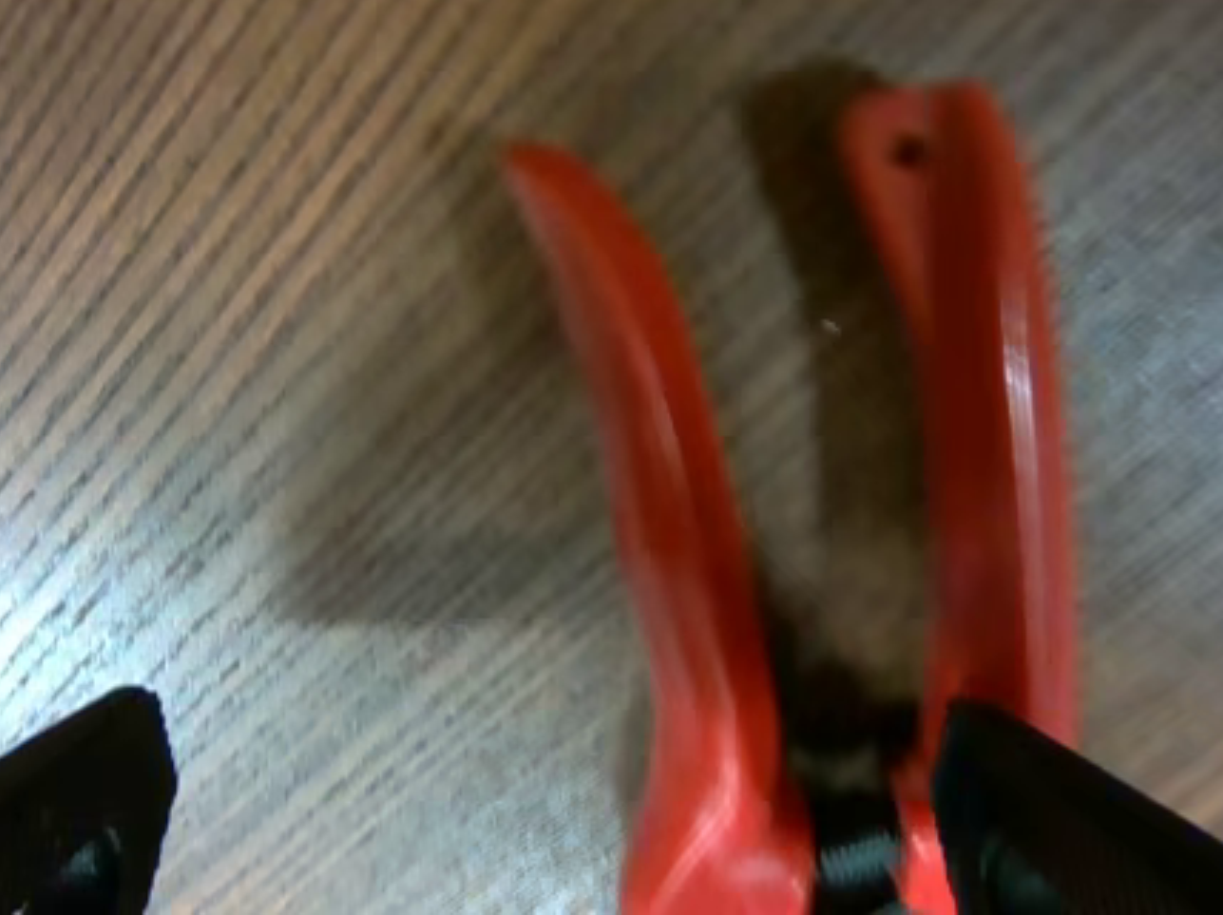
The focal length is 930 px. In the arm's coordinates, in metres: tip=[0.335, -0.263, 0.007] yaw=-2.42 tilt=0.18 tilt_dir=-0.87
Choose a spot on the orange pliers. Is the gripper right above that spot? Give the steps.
Orange pliers: at (719, 853)
Where the gripper would land: (548, 648)
Error right in the picture ~ 0.019 m
Error up in the picture ~ -0.015 m
Picture right, in the arm's axes = (cos(yaw), sin(yaw)) = (cos(-2.42), sin(-2.42)) = (-0.751, -0.661)
Picture up, in the arm's axes = (-sin(yaw), cos(yaw)) = (0.661, -0.751)
Move = error right * picture right + error up * picture up = 0.019 * (-0.751, -0.661) + (-0.015) * (0.661, -0.751) = (-0.024, -0.001) m
Goal = tip + move = (0.335, -0.263) + (-0.024, -0.001) = (0.311, -0.264) m
Distance to move = sqrt((-0.024)**2 + (-0.001)**2) = 0.024 m
Lined up (within 0.02 m)? 0.024 >= 0.02, so no
